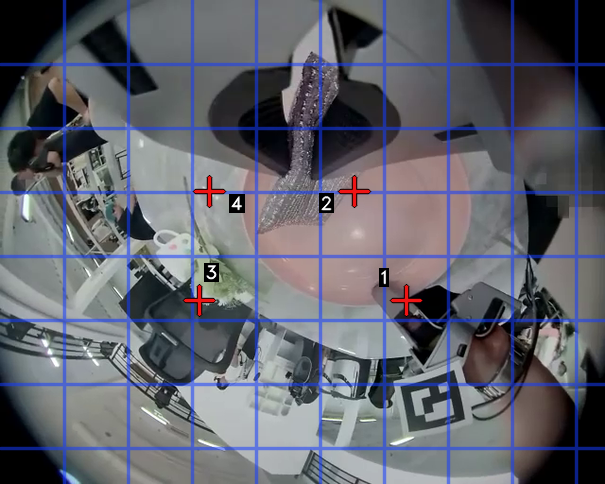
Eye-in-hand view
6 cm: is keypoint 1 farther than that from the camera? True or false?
True

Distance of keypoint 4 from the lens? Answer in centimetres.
Depth: 20.5 cm.

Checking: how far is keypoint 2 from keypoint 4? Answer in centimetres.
About 22.0 cm.

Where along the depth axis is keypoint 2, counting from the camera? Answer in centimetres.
13.9 cm.

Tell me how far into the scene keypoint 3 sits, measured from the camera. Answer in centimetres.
29.8 cm, roughly.

